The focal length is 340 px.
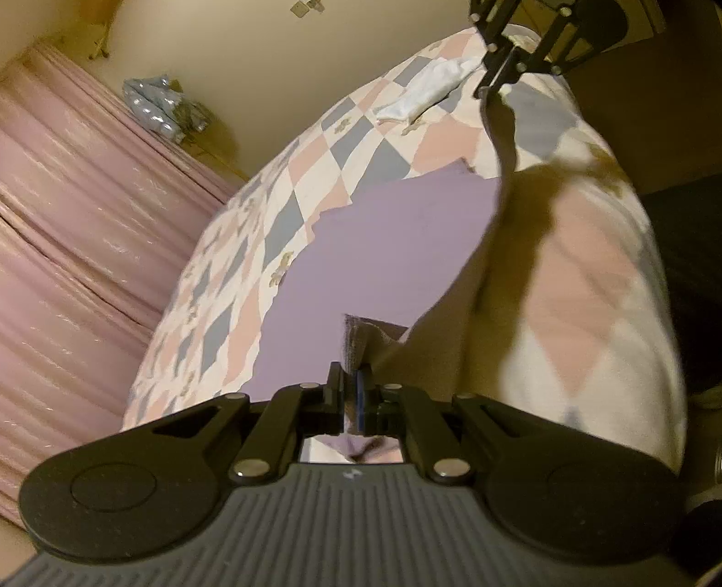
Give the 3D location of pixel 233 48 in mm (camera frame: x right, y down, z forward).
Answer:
(-797, -1547, 1620)

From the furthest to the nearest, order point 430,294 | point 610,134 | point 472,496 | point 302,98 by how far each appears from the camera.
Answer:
point 302,98
point 610,134
point 430,294
point 472,496

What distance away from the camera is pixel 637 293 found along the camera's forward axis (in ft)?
0.639

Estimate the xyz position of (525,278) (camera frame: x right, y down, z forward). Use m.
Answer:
(0.131, -0.011, 0.247)

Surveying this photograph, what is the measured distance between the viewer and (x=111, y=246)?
5.162ft

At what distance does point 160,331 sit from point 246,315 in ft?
2.597

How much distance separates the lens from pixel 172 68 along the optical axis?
5.710ft

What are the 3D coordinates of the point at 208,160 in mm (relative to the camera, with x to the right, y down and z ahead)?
(-1111, -966, 2159)

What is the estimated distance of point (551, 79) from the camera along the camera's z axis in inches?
15.27

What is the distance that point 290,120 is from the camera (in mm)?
2083

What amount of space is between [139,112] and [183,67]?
17.92 inches

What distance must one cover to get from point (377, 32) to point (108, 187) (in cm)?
184.0

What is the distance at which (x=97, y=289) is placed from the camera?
1449 millimetres

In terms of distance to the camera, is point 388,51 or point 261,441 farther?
point 388,51

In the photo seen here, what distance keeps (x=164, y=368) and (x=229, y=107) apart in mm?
1942

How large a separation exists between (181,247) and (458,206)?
2.015 m

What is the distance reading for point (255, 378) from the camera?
1.617 ft

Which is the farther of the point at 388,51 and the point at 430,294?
the point at 388,51

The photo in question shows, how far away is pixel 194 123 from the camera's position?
1887mm

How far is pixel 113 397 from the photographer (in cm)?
141.3

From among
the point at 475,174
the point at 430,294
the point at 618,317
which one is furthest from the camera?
the point at 475,174

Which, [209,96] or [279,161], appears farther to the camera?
[209,96]

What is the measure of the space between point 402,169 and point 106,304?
5.826ft
